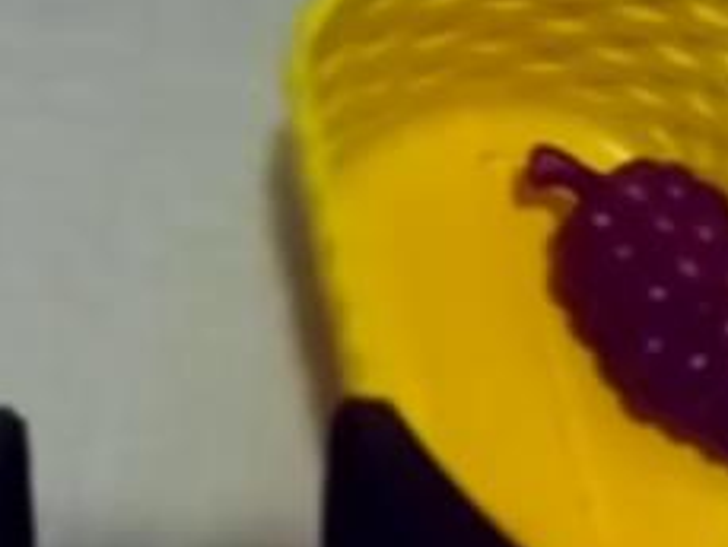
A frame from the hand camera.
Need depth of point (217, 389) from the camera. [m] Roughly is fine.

It's about 0.39m away.

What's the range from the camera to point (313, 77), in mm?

The depth is 315mm.

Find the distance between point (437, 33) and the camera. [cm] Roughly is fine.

I'd estimate 38cm.

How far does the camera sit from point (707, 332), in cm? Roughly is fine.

Roughly 36cm.

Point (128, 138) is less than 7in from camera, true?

no

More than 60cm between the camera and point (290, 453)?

no

